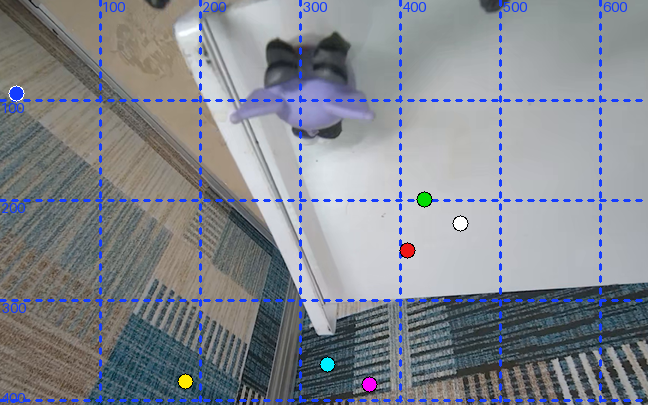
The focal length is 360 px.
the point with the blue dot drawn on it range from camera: 48.6cm.
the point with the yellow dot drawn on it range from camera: 53.0cm.
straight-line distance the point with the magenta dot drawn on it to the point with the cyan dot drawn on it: 9.9cm.
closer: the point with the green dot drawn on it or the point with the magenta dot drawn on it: The point with the green dot drawn on it.
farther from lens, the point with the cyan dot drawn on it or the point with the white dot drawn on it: The point with the cyan dot drawn on it.
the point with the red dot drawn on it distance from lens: 23.1cm.
